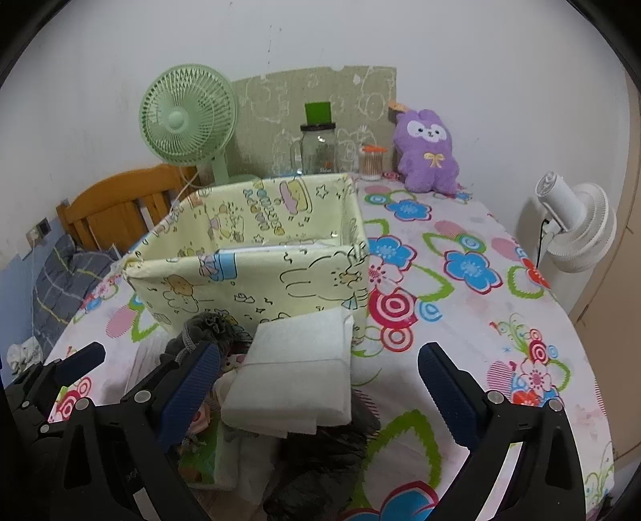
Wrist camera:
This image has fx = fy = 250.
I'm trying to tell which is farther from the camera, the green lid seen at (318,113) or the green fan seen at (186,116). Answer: the green lid
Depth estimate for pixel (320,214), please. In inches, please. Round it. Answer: about 11 in
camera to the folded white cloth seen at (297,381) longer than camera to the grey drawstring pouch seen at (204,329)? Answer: no
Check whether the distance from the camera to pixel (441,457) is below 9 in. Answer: yes
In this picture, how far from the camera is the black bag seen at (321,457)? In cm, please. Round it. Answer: about 11 cm
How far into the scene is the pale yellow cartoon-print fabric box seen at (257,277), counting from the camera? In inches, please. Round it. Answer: about 6 in
